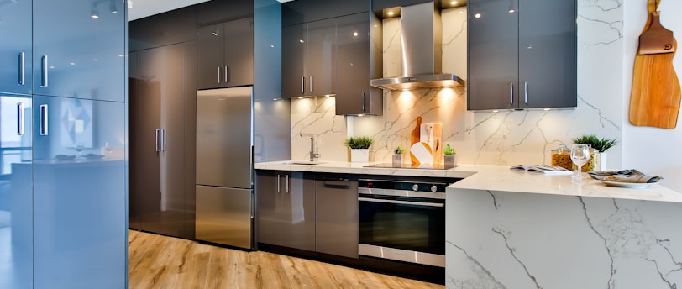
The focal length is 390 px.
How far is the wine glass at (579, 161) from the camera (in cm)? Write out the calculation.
Endpoints: (580, 144), (579, 182)
Physical size ~ 18.7 cm
Size in the image = sqrt((580 - 579)**2 + (182 - 144)**2) = 38 px
Distance from the camera = focal length * physical size / size in the image = 390 * 18.7 / 38 = 191.9 cm
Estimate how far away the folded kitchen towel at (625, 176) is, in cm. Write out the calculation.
Endpoints: (588, 173), (662, 177)
Physical size ~ 34.1 cm
Size in the image = sqrt((662 - 588)**2 + (177 - 173)**2) = 74 px
Distance from the camera = focal length * physical size / size in the image = 390 * 34.1 / 74 = 179.7 cm
